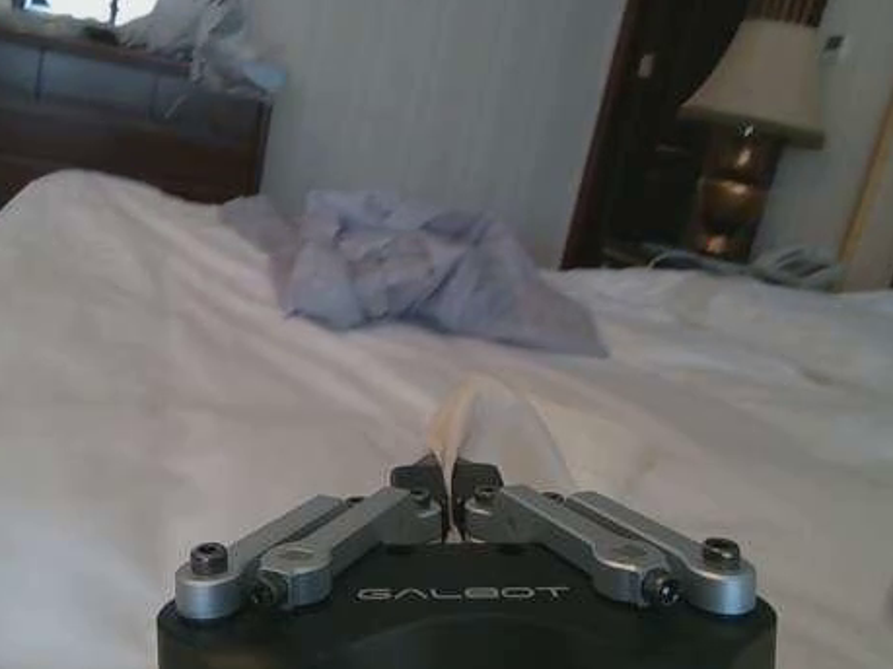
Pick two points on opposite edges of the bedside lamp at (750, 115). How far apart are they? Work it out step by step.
Physical size ~ 66.8 cm
Endpoints: (746, 20), (755, 234)
Size in pixels = sqrt((755 - 746)**2 + (234 - 20)**2) = 214 px
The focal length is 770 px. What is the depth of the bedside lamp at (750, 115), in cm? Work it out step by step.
Distance from the camera = focal length * physical size / size in pixels = 770 * 66.8 / 214 = 240.4 cm
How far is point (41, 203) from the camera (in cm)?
103.6
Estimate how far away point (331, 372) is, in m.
0.615
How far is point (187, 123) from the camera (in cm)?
263.2
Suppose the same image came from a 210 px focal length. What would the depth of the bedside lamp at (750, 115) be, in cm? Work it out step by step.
Distance from the camera = focal length * physical size / size in pixels = 210 * 66.8 / 214 = 65.6 cm
